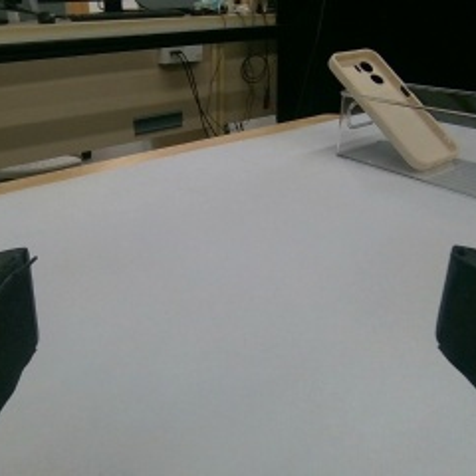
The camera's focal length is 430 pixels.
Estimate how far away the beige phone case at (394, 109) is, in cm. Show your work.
True span ≈ 17.2 cm
Edge pixels: (345, 52), (442, 165)
Span in pixels = √((442 − 345)² + (165 − 52)²) = 149 px
Distance = focal length × true span / span in pixels = 430 × 17.2 / 149 = 49.6 cm
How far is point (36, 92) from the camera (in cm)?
138.4
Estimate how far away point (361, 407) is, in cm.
19.5
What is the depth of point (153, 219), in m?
0.376
